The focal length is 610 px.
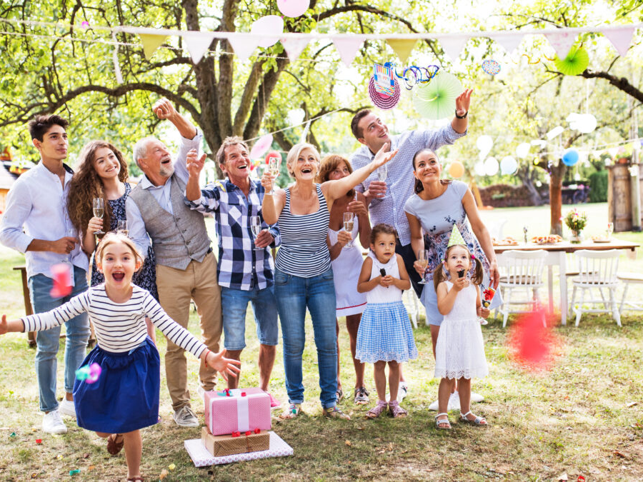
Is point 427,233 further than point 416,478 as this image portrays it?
Yes

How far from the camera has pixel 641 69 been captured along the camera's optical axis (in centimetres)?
1696

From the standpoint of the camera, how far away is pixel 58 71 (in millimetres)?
10654

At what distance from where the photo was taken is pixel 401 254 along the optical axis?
4.21 meters

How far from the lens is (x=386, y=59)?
10.2 meters

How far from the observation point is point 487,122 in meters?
16.6

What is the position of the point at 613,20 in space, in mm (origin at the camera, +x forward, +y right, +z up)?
(8158, 3891, 2944)

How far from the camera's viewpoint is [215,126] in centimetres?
937

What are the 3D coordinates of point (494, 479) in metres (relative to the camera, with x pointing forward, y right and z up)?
(3.09, 0.88, -1.21)

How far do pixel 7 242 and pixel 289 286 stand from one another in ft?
5.75

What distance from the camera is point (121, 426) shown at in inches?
114

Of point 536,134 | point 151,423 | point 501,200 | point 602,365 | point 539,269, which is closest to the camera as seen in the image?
point 151,423

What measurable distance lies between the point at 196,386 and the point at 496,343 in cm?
310

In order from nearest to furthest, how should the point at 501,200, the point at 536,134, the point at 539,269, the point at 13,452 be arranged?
1. the point at 13,452
2. the point at 539,269
3. the point at 536,134
4. the point at 501,200

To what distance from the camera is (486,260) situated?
394 centimetres

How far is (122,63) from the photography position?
9.61m

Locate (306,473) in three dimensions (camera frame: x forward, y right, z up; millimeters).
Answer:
(3216, -78, -1233)

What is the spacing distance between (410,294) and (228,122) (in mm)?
3813

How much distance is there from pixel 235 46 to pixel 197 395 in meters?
2.68

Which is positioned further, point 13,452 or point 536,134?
point 536,134

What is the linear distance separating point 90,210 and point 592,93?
17.0 metres

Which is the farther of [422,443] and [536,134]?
[536,134]

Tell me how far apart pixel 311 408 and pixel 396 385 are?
633 mm
